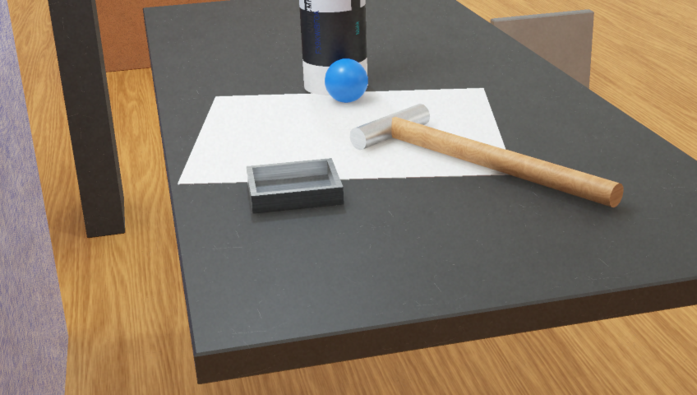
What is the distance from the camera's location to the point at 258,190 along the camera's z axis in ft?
3.346

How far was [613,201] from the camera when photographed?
0.950 m

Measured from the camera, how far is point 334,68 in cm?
125.0

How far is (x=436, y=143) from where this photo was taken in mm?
1089

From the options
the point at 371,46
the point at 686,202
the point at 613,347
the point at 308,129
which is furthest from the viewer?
the point at 613,347

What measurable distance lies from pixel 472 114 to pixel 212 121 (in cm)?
32.7

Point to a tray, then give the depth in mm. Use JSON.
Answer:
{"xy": [294, 185], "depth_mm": 1028}

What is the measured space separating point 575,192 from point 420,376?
99.3cm

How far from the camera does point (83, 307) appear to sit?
7.176 feet

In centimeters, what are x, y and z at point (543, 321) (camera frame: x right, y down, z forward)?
(16.2, 10.3, 81.0)

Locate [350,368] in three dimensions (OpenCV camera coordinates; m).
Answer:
(0.004, 0.338, 1.930)

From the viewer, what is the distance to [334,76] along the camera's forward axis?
1246mm

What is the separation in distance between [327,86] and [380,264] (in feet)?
1.450

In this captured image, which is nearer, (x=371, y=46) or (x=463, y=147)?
(x=463, y=147)

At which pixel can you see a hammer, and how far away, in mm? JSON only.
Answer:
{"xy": [484, 155], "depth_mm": 1044}

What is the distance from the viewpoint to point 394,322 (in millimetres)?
780

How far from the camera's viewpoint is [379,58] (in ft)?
4.793

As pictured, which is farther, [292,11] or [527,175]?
[292,11]

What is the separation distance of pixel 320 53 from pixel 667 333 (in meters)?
1.099

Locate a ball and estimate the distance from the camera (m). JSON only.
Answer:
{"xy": [346, 81], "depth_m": 1.242}
